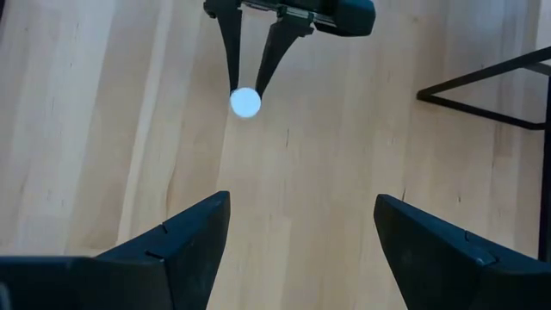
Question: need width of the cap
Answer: 0.027 m.

